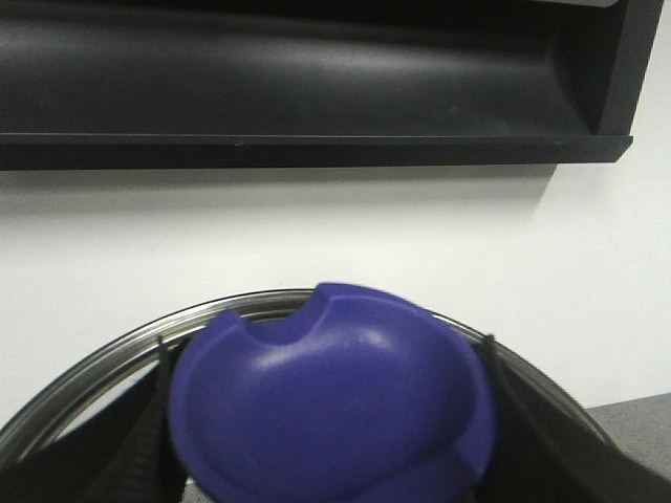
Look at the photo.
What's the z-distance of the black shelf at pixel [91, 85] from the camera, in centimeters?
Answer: 31.4
